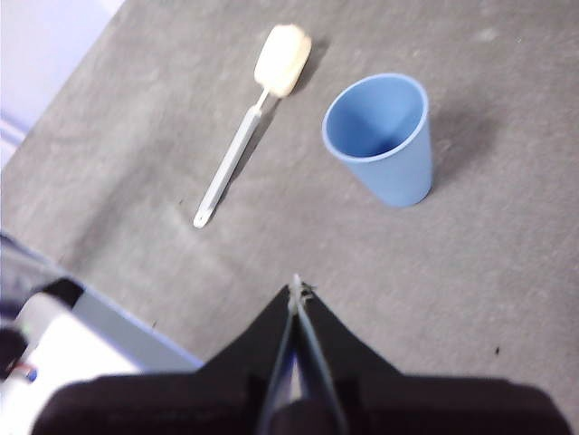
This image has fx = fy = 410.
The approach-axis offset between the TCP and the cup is 270 mm.
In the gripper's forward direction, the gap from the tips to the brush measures 398 mm.
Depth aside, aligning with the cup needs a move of 81 mm right and 3 mm up.
